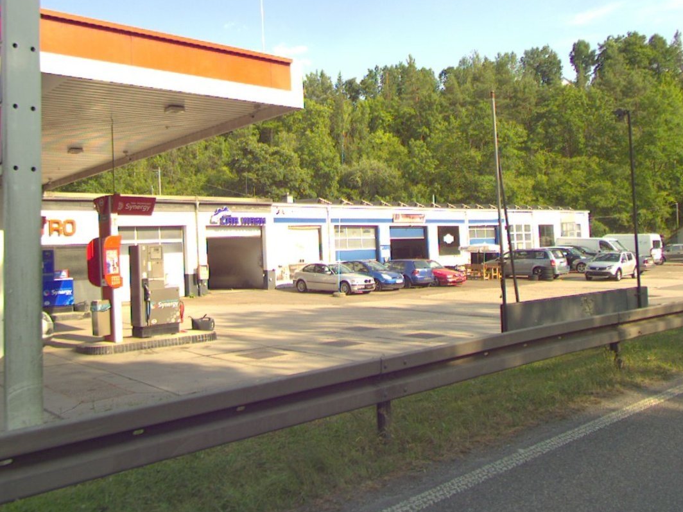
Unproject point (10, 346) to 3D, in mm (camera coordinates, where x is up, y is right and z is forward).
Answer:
(-1884, -7053, 12988)

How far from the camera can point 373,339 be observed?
1411cm

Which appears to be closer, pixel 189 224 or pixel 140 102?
pixel 140 102

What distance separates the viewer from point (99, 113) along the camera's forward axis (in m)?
12.9

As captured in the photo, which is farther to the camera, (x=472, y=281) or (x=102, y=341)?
(x=472, y=281)

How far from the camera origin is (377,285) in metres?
30.8

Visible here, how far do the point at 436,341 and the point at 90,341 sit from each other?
23.9 feet

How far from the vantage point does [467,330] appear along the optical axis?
613 inches

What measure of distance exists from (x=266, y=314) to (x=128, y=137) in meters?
7.52

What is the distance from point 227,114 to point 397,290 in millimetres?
17515

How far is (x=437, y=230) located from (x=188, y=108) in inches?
1175

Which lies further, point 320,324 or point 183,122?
point 320,324

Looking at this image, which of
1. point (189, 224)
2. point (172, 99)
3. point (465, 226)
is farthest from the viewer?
point (465, 226)

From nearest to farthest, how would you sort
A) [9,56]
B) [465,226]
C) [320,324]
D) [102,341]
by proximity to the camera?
1. [9,56]
2. [102,341]
3. [320,324]
4. [465,226]

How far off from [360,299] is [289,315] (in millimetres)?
6291

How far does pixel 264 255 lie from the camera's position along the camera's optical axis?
31676 millimetres

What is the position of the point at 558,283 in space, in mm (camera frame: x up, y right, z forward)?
(-1315, 10830, 33811)

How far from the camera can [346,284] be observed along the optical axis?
2880cm

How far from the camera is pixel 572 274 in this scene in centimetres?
4070

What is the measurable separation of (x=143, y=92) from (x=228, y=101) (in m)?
1.93

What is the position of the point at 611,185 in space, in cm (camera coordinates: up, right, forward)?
(846, 3284, 8229)

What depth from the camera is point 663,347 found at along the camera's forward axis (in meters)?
8.93

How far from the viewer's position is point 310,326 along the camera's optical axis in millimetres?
16623
